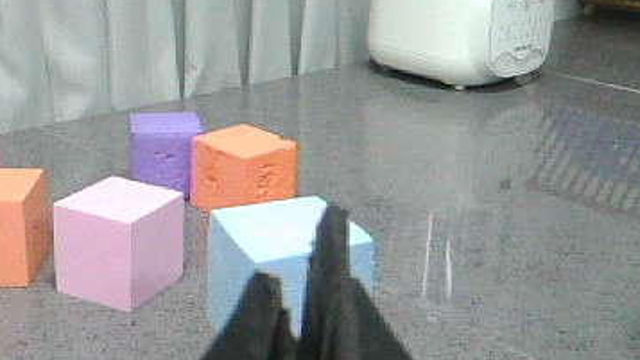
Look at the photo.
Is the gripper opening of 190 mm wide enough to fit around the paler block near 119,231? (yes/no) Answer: Yes.
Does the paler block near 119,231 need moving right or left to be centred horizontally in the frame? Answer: right
